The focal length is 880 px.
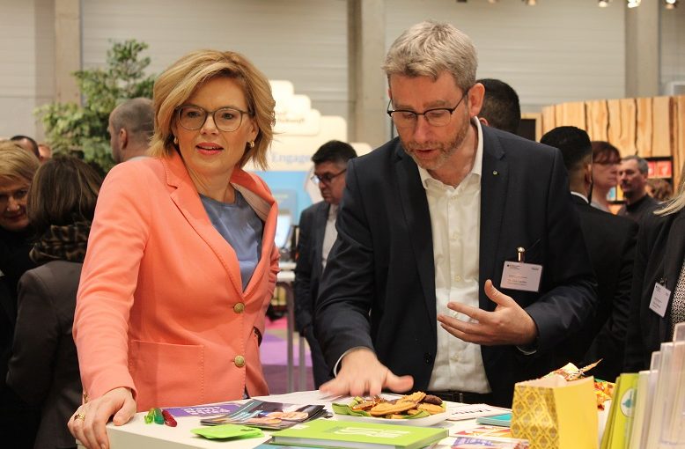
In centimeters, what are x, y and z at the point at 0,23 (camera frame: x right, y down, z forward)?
(-491, -289, 1262)

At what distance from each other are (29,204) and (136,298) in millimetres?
1089

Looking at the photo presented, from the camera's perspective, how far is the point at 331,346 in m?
2.21

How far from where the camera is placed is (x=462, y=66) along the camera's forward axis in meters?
2.25

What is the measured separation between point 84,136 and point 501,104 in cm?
752

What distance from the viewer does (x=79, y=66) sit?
12719 millimetres

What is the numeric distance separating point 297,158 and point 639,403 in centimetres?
995

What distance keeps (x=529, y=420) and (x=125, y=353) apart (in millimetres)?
905

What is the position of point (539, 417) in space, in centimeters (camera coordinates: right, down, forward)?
(33, 33, 149)

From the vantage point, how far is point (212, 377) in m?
2.20

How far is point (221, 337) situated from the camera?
2236mm

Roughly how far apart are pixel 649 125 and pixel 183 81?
1001cm

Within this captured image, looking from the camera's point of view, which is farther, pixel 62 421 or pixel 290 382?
pixel 290 382

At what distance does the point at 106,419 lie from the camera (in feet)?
5.77

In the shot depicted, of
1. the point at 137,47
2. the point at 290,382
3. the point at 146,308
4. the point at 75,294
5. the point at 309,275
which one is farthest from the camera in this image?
the point at 137,47

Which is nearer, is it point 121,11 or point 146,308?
point 146,308

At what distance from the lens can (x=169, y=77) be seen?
2.29m

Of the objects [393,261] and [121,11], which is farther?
[121,11]

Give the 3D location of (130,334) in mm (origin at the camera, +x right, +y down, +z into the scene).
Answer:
(-525, 274, 2180)

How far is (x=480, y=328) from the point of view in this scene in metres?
2.05

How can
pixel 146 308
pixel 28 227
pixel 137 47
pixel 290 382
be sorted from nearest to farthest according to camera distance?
pixel 146 308, pixel 28 227, pixel 290 382, pixel 137 47

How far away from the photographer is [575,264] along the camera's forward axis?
240cm

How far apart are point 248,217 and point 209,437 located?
0.94 m
